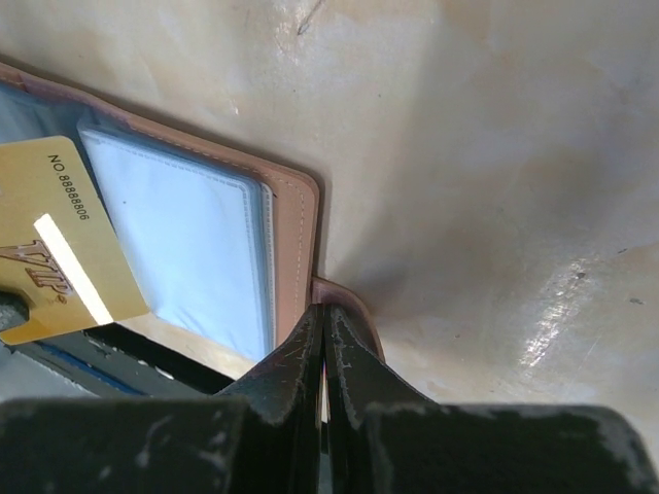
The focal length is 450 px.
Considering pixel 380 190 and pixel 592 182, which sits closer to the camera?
pixel 592 182

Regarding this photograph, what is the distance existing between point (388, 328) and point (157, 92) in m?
0.098

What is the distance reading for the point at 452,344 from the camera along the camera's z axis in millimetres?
134

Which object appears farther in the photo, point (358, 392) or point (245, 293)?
point (245, 293)

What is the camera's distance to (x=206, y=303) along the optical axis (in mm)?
166

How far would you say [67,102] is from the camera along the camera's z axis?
0.134m

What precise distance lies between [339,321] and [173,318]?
0.309 feet

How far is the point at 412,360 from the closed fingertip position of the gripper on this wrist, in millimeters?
34

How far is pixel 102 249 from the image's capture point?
0.506 ft

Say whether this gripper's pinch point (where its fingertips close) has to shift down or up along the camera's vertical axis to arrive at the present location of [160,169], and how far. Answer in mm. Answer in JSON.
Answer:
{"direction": "up", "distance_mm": 43}

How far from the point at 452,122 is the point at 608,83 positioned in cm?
2.7

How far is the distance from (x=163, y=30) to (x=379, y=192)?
0.065 meters

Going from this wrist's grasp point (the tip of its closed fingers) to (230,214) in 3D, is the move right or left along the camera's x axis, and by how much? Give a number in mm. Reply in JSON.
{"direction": "left", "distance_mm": 27}

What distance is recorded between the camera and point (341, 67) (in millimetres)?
92

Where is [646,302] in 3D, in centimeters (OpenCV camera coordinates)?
(6.9, 1.2, 9.5)

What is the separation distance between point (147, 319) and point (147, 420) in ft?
0.728

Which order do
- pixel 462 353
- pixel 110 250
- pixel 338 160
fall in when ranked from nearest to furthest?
pixel 338 160 → pixel 462 353 → pixel 110 250

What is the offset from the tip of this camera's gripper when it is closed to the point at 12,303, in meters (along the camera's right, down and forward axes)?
(-0.109, -0.002, 0.006)

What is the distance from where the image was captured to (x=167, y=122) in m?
0.127

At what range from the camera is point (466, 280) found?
0.115 m

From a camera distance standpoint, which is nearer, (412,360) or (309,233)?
(309,233)

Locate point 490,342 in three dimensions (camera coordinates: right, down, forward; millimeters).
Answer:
(46, 27, 126)

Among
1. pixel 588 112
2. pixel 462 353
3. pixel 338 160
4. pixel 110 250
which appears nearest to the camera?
pixel 588 112

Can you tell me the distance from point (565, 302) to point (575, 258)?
1.4 centimetres

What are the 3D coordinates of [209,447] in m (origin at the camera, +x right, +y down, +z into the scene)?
(-0.008, 0.014, 0.031)

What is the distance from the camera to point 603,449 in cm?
3.1

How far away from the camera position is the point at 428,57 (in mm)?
83
